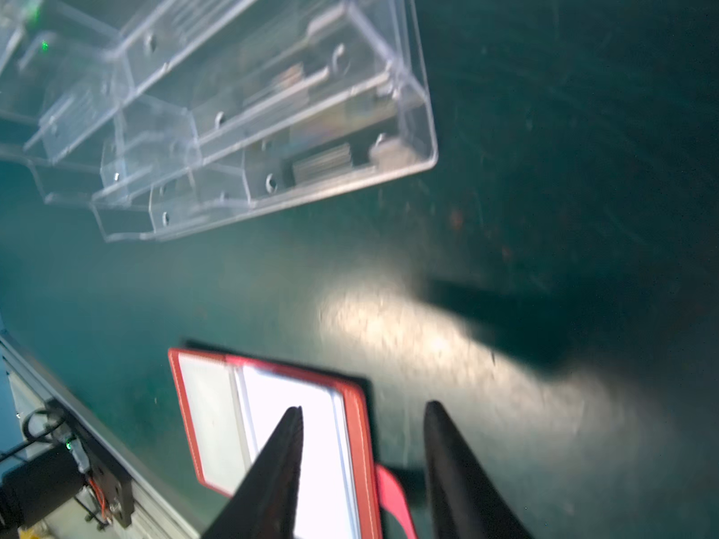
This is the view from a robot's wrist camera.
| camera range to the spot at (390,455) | 14.8 centimeters |
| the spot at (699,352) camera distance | 8.9 centimeters |
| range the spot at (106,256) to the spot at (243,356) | 16.7 centimeters |
